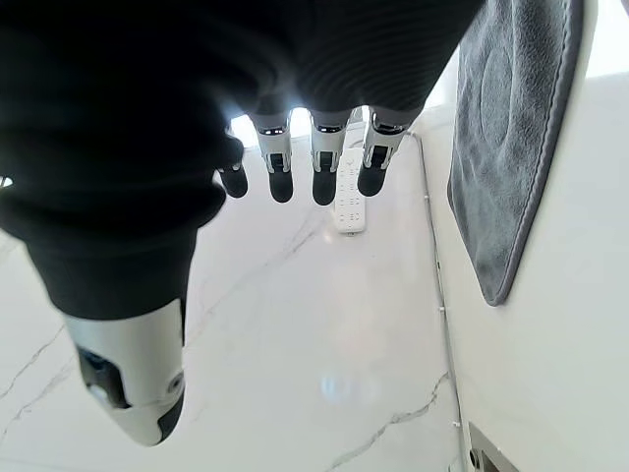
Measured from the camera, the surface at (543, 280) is 18.3 centimetres away.
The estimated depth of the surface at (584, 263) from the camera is 14.3 centimetres.
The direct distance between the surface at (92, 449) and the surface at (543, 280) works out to 90.6 centimetres.
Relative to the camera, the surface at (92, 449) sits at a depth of 69.4 centimetres.
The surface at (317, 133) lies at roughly 13.7 centimetres from the camera.
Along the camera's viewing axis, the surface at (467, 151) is 29.5 centimetres out.
